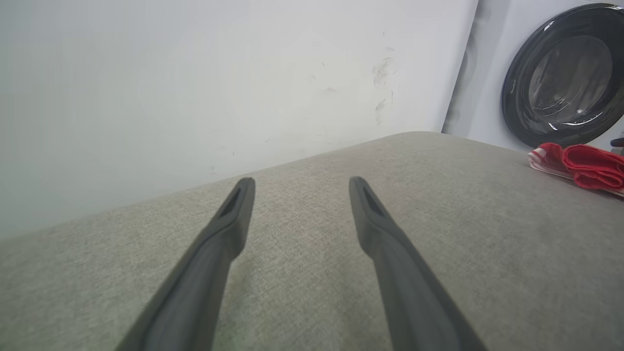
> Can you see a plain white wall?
yes
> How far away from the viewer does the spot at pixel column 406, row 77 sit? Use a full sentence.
From the viewpoint of this photo, the spot at pixel column 406, row 77 is 70.3 centimeters away.
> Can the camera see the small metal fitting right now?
no
